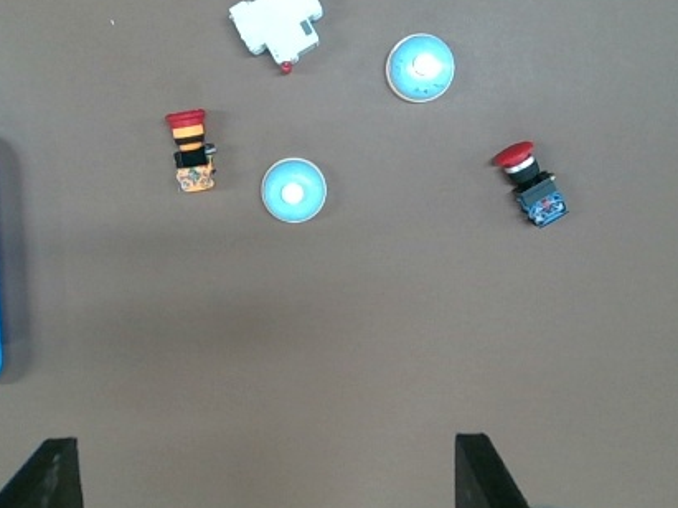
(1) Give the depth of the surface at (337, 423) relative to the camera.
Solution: Approx. 68.3 cm.
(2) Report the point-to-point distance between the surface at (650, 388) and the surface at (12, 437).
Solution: Approx. 67.7 cm.
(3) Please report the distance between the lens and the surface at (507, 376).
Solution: Approx. 67.4 cm.
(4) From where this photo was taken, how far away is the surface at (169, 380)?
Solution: Approx. 67.3 cm.
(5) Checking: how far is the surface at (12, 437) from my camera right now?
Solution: Approx. 68.5 cm.
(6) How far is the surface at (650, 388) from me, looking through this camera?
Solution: Approx. 67.6 cm.
